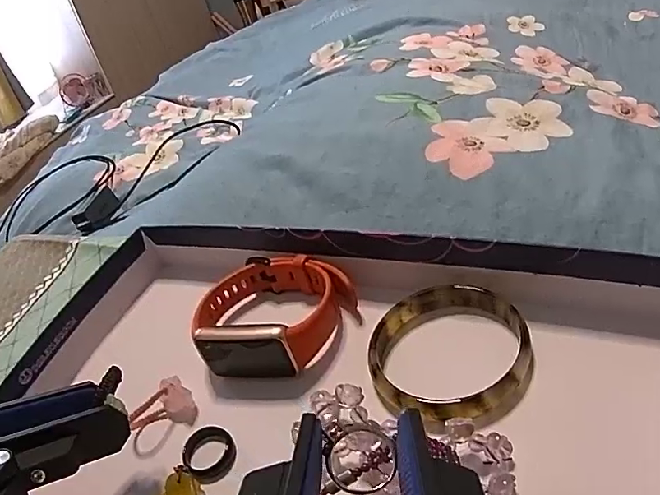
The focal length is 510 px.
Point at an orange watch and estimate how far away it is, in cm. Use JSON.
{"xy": [241, 350], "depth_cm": 19.8}
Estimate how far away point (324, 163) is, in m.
0.456
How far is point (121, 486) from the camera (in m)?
0.185
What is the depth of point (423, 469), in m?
0.096
